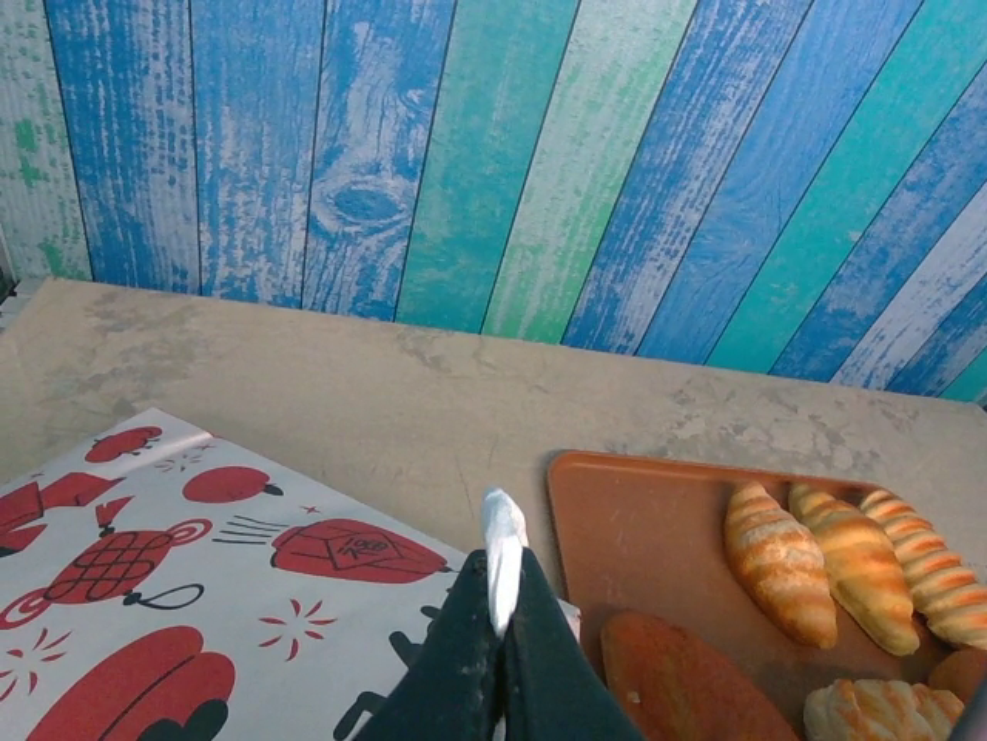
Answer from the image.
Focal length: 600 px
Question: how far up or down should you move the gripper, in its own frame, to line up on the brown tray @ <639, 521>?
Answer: down 0.263 m

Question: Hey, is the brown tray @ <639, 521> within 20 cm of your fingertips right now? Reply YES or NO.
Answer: NO

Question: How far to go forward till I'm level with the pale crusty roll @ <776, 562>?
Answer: 0.268 m

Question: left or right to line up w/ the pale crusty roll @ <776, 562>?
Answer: right

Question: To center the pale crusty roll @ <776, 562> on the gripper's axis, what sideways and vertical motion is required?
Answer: right 0.209 m, then down 0.261 m

